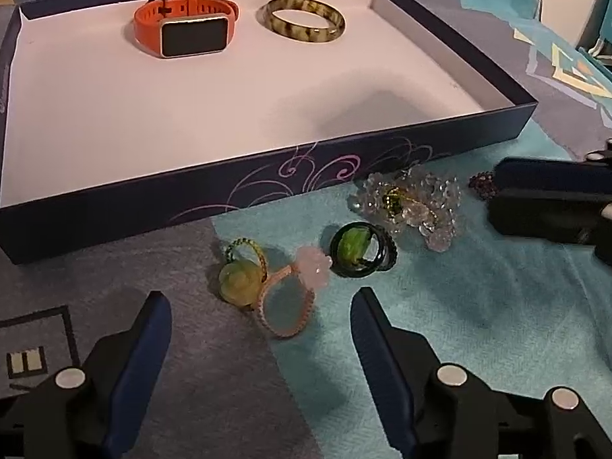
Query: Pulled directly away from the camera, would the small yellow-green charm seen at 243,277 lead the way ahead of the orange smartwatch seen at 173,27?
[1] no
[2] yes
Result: [1] no
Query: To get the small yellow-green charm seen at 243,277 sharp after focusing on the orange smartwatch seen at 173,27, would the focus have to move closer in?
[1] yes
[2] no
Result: [1] yes
